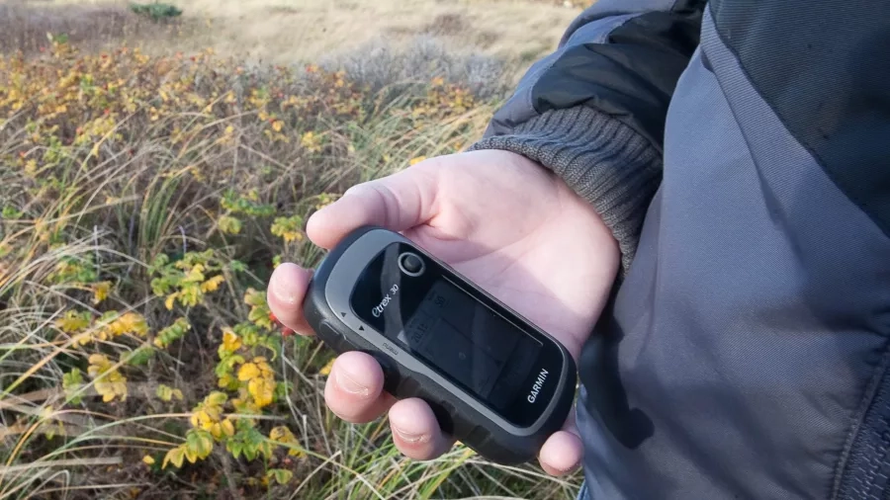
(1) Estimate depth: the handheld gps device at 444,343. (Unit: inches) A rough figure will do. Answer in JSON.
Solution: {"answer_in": 12}
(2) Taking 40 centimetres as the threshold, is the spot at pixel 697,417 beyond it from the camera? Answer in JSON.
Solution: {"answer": false}
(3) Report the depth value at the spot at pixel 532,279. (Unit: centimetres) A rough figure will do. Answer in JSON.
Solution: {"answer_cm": 34}
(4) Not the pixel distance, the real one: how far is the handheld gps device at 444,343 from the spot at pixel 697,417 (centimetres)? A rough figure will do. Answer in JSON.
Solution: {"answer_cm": 9}
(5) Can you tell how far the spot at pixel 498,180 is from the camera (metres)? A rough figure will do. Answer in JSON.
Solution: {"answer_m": 0.34}
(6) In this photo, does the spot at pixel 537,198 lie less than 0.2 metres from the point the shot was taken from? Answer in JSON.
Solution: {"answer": false}
